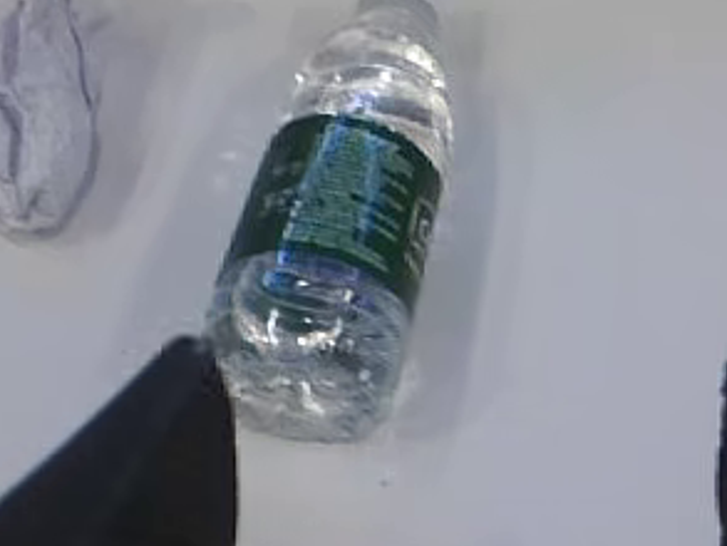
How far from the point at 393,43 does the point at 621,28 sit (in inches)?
4.65

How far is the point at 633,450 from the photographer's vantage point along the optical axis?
1.239 ft

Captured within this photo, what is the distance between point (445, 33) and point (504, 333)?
0.142m

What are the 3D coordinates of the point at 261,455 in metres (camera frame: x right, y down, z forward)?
(-0.031, 0.055, 0.390)

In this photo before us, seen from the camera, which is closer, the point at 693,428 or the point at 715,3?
the point at 693,428

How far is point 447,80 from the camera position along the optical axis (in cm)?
47.1

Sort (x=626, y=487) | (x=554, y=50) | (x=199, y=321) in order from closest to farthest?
(x=626, y=487)
(x=199, y=321)
(x=554, y=50)

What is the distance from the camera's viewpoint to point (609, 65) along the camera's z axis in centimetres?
46.6

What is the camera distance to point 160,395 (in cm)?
10.6

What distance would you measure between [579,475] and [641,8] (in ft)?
0.674

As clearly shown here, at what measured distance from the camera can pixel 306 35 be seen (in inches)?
19.31

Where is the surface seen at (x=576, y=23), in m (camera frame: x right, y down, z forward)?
(0.086, -0.100, 0.481)

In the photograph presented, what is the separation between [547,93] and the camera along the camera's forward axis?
462mm

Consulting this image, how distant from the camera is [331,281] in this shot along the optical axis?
1.161ft

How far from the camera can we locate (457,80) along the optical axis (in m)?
0.470

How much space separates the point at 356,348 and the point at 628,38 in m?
0.200

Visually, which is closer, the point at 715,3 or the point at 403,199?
the point at 403,199

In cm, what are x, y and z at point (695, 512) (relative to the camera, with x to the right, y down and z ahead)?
(9.8, 7.0, 36.5)

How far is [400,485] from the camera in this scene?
0.380 m

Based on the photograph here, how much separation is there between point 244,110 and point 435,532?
18.3 cm

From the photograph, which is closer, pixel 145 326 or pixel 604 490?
pixel 604 490

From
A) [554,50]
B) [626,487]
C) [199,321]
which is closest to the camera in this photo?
[626,487]

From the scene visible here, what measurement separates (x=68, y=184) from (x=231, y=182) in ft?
0.187
